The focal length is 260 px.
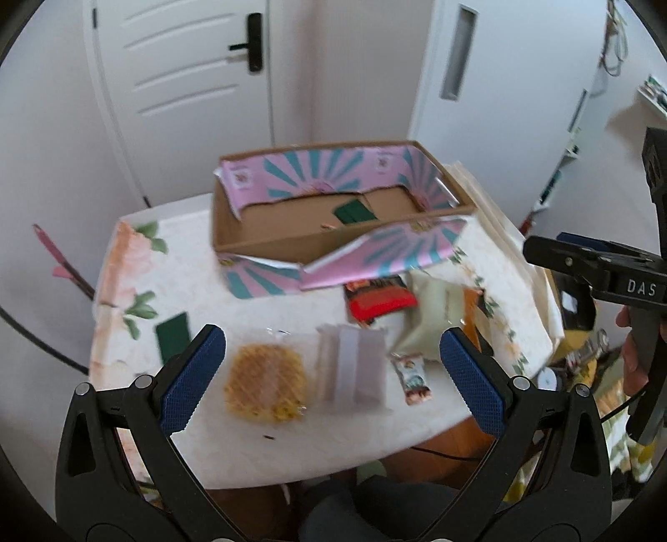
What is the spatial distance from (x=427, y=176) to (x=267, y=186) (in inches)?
9.73

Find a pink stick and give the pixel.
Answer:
(54, 254)

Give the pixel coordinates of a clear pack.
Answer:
(352, 367)

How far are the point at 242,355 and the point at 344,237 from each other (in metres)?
0.161

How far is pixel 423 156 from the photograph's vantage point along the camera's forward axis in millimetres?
368

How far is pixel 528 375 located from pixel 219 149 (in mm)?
1331

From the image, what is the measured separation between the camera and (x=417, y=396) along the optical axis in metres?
0.236

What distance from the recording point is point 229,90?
85.9 centimetres

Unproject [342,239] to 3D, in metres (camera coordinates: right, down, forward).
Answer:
(0.009, -0.015, 0.259)

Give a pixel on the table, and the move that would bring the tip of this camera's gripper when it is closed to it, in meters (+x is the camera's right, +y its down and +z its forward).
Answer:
(138, 267), offset (-0.309, -0.015, 0.188)

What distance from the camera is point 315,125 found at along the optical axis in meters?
1.063

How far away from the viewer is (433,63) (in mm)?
318

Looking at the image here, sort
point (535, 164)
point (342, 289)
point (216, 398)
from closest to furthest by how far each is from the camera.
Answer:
point (216, 398)
point (342, 289)
point (535, 164)

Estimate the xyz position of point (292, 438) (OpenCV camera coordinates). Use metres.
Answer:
(-0.042, 0.184, 0.206)

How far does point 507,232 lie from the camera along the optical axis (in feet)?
1.188

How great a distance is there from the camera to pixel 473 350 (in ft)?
0.271

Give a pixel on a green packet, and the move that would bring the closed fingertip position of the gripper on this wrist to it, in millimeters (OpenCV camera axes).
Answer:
(172,334), offset (-199, 63, 130)

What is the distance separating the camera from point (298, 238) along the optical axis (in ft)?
0.789

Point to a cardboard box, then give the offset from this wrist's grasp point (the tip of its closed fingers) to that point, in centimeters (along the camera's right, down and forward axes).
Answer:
(259, 244), offset (-7.0, -4.4, 10.2)

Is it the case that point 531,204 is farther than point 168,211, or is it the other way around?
point 531,204

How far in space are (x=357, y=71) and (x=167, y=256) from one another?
610 mm

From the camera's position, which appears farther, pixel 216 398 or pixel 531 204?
pixel 531 204

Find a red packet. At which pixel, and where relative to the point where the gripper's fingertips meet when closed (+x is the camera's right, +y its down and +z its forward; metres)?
[382,300], offset (0.054, 0.017, 0.153)
